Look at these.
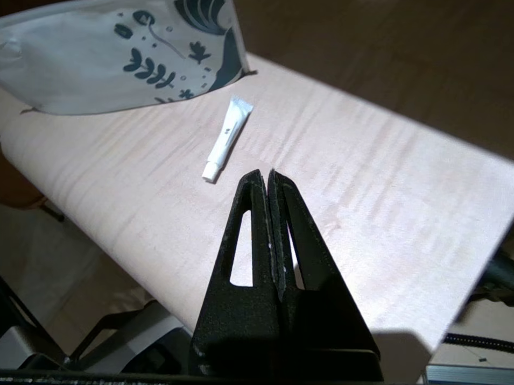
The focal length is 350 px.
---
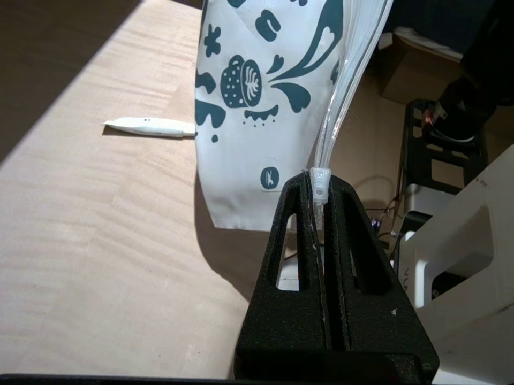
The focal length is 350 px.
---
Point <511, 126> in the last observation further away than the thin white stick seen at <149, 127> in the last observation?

Yes

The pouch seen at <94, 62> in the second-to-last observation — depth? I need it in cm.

Approximately 26.4 centimetres.

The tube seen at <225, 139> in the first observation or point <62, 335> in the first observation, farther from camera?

My answer is point <62, 335> in the first observation.

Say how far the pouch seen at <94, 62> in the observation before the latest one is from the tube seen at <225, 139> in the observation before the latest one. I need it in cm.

Estimated: 12.0 centimetres.

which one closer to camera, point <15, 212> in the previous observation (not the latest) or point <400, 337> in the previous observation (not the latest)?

Point <400, 337> in the previous observation (not the latest) is closest.

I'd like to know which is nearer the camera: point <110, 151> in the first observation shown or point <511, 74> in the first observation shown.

point <511, 74> in the first observation shown

